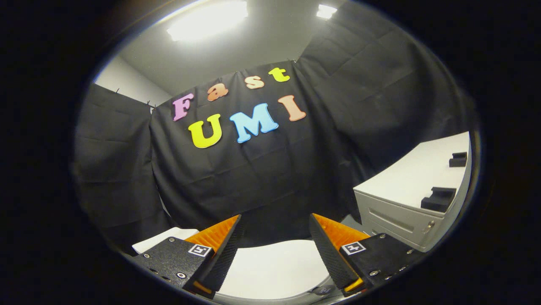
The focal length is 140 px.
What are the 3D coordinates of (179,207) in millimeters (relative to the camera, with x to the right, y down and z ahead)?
(-820, 489, 912)

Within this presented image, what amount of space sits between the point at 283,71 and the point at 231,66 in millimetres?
1075

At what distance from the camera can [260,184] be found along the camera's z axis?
106.9 cm

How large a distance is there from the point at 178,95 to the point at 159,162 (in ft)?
2.798

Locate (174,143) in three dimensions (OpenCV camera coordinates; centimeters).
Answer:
(-90.3, -14.7, 100.4)

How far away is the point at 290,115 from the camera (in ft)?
3.778

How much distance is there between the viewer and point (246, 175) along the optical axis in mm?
1066

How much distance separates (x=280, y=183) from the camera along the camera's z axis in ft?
3.568

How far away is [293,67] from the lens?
4.022ft

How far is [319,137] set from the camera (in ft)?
3.785

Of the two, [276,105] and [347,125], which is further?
[276,105]

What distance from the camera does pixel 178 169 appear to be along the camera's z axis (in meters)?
0.984

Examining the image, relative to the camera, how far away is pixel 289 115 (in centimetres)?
116.6

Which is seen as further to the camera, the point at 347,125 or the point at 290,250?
the point at 347,125

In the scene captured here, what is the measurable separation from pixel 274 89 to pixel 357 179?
122.4 centimetres

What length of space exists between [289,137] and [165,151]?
1.136 m

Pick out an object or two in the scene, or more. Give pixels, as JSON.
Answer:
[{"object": "white toilet lid", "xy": [274, 267]}]

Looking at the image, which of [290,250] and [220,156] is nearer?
[290,250]
